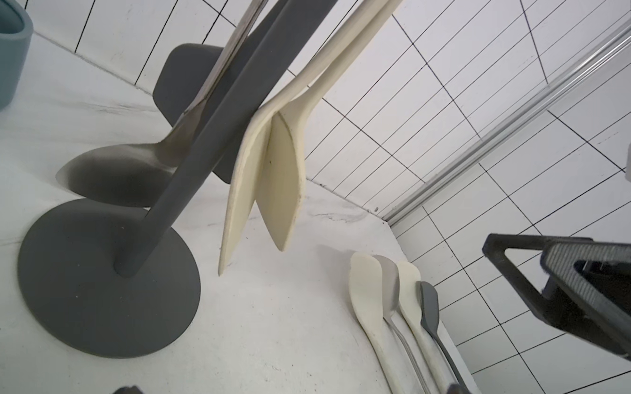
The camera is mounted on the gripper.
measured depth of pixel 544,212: 29in
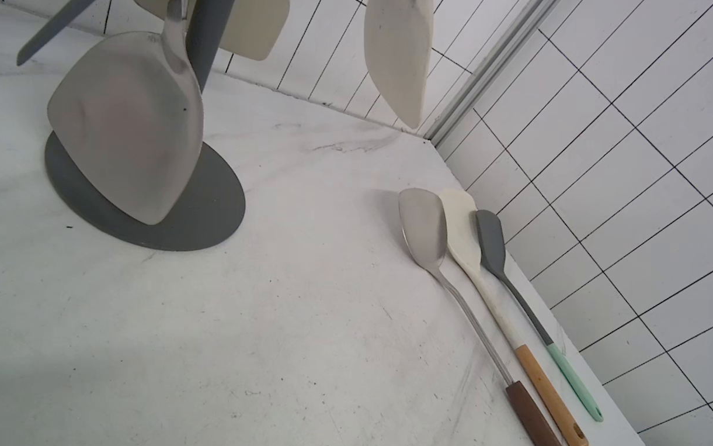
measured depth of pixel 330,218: 17in
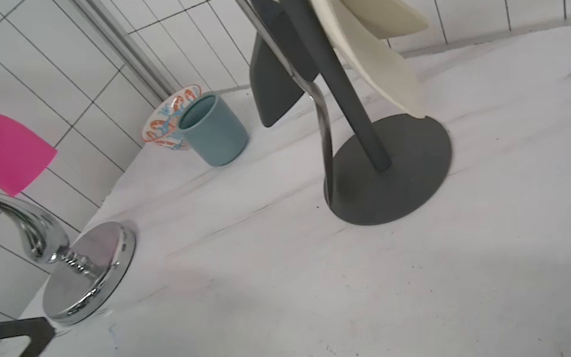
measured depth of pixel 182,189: 25in
